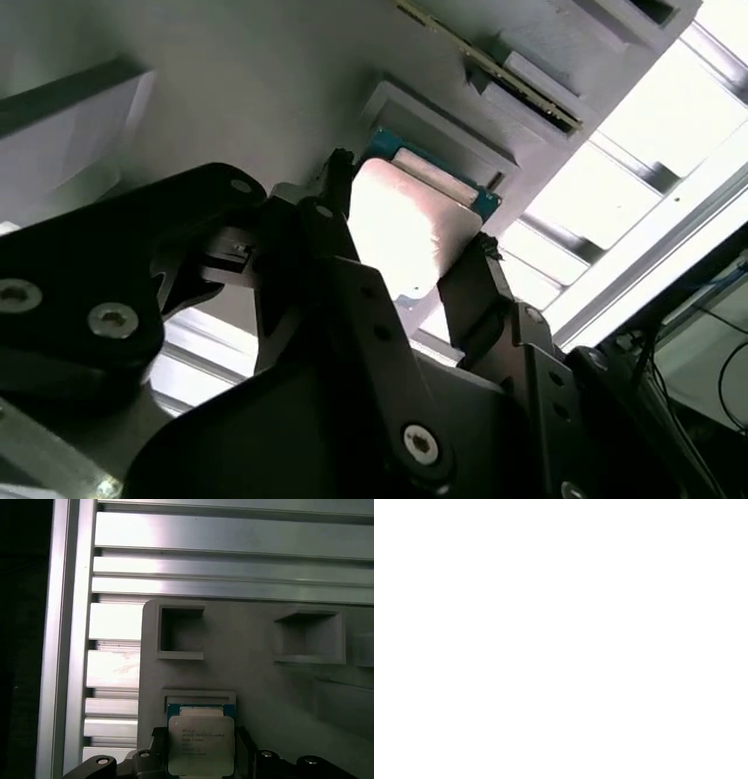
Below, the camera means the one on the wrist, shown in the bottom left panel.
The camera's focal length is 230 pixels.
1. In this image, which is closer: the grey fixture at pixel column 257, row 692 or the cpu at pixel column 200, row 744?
Of the grey fixture at pixel column 257, row 692 and the cpu at pixel column 200, row 744, nearest the camera position is the cpu.
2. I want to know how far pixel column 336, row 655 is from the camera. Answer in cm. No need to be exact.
The z-distance from the camera to pixel column 336, row 655 is 15 cm.
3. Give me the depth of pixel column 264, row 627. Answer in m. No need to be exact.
In this image, the depth of pixel column 264, row 627 is roughly 0.19 m.
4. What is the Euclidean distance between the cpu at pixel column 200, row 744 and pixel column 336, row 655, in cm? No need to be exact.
The 3D distance between the cpu at pixel column 200, row 744 and pixel column 336, row 655 comes to 11 cm.
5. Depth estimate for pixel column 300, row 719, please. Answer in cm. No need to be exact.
Pixel column 300, row 719 has a depth from the camera of 19 cm.
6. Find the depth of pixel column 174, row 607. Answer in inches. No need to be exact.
From the viewpoint of this photo, pixel column 174, row 607 is 6 in away.
